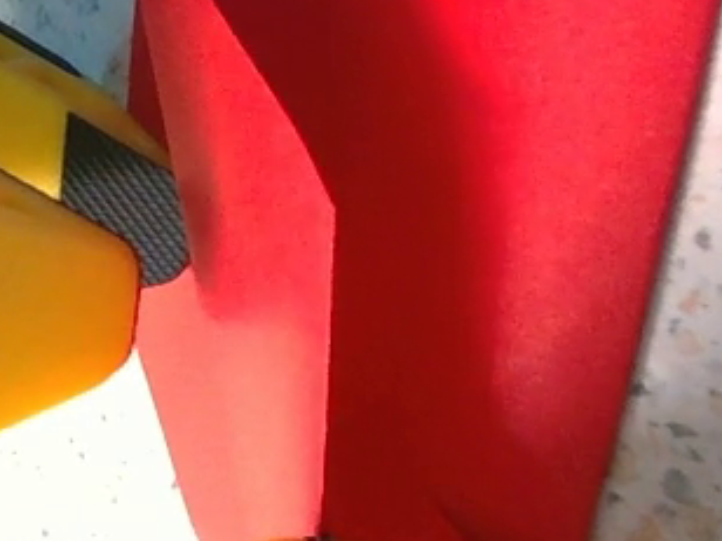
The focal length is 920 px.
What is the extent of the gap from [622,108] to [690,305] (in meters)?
0.018

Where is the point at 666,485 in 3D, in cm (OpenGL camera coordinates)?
(2.6, -1.9, -8.1)

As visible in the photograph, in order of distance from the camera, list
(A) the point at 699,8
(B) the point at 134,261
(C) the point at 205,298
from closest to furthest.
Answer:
1. (A) the point at 699,8
2. (B) the point at 134,261
3. (C) the point at 205,298

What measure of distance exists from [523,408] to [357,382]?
0.83 inches

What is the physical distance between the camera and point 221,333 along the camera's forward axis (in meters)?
0.126

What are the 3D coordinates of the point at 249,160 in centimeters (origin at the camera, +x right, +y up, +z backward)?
(-1.4, 1.4, -11.4)

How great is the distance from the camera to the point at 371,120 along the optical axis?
99mm

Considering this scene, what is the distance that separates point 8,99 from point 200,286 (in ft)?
0.125

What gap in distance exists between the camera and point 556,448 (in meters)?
0.088

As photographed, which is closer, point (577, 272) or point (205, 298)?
point (577, 272)

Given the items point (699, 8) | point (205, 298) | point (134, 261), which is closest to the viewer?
point (699, 8)

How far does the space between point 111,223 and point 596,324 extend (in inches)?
2.96

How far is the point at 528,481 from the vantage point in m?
0.090

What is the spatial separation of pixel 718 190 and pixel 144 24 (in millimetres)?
91

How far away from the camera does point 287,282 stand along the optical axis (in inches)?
4.40

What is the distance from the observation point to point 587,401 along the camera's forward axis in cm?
8.5

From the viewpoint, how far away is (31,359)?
0.293ft

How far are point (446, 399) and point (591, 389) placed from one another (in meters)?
0.017

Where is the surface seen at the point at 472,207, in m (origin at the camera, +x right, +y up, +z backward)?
(0.011, 0.006, -0.091)

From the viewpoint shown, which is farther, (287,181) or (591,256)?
(287,181)

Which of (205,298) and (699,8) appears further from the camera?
(205,298)

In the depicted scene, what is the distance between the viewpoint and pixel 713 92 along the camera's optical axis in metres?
0.074

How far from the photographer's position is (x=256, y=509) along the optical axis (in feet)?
0.413
